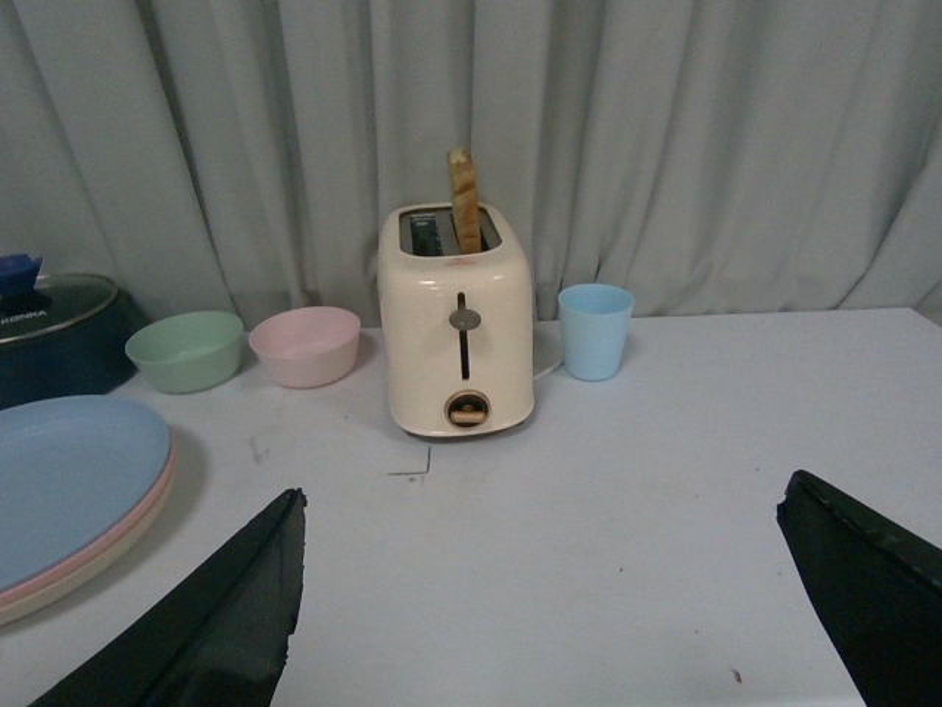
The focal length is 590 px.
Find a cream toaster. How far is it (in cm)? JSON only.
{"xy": [457, 310], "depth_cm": 46.3}
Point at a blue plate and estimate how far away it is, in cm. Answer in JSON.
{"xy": [83, 457], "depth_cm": 50.9}
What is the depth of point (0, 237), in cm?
63.4
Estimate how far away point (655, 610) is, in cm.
38.3
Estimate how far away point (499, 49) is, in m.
0.546
